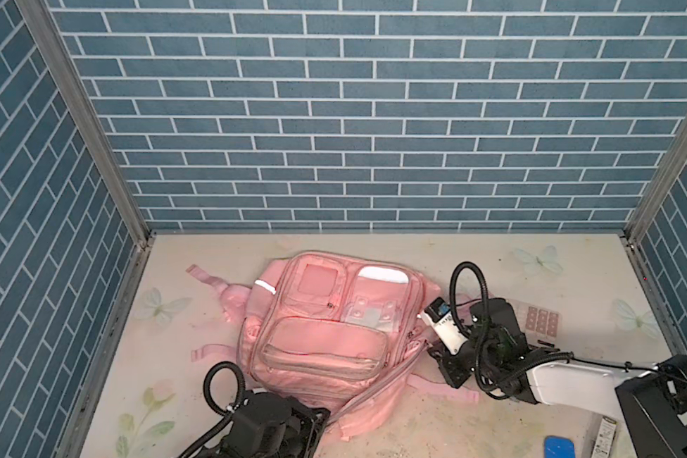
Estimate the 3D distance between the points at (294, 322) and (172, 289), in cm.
31.4
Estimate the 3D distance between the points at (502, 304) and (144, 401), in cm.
67.0
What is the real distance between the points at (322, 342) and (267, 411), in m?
0.33
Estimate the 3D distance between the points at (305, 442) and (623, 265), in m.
0.86
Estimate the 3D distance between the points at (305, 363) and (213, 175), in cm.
50.6
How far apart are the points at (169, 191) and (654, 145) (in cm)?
106.1
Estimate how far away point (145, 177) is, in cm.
114.1
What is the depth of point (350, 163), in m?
1.11
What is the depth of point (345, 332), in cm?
98.7
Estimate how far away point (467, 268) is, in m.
0.77
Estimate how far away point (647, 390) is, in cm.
51.5
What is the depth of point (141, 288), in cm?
113.6
